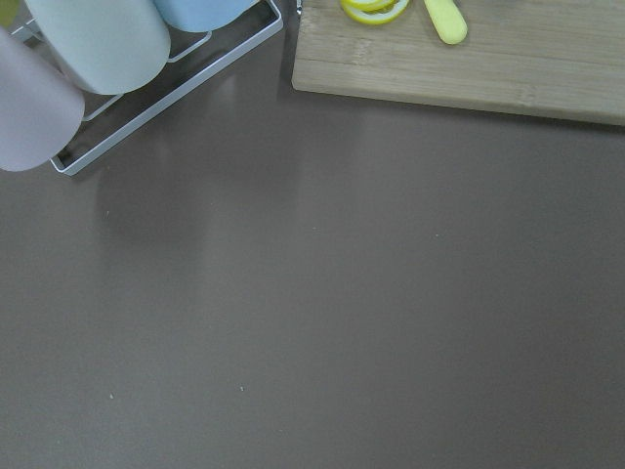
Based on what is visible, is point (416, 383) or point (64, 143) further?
point (416, 383)

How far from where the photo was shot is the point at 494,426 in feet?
1.169

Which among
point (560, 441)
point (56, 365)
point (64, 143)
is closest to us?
point (64, 143)

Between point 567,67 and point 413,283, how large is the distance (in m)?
0.208

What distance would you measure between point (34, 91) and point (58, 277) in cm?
17.8

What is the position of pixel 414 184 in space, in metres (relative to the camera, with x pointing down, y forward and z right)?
(-0.043, 0.373, 0.083)

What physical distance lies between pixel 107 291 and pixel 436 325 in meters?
0.274

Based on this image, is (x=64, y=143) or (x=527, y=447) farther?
(x=527, y=447)

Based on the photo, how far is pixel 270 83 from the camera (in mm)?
387

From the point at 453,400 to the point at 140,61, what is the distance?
13.22 inches

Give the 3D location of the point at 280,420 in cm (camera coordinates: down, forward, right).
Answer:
(14.8, 36.8, -2.6)

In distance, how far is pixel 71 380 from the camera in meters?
0.381

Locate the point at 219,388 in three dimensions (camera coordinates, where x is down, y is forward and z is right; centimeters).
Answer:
(12.4, 37.3, -7.7)

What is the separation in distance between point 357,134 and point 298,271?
0.124m

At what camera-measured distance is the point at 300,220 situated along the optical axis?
0.377 metres

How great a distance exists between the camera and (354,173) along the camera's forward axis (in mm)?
376

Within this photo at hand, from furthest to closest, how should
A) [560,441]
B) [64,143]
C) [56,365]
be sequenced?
[56,365] > [560,441] > [64,143]

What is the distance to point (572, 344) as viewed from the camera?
0.356 m

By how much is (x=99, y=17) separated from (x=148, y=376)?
0.270m

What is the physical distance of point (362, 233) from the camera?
373 millimetres

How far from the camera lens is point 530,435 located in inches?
13.94

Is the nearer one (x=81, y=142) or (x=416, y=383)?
(x=416, y=383)

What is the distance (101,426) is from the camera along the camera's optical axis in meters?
0.377
